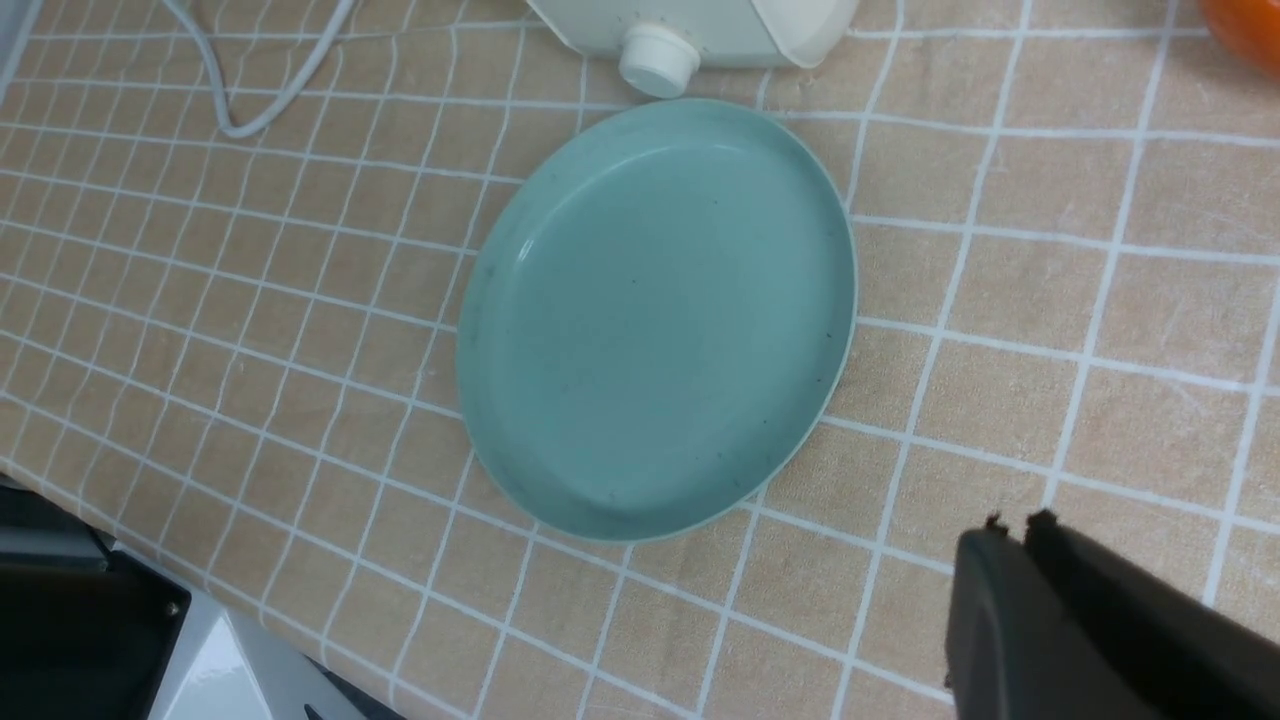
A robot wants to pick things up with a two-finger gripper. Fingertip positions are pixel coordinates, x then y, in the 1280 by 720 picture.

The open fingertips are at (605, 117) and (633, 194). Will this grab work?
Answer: Yes

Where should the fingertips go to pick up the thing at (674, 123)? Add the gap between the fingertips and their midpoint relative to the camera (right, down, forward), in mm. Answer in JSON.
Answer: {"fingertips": [[649, 99], [652, 184]], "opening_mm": 42, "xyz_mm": [-4, -105, 405]}

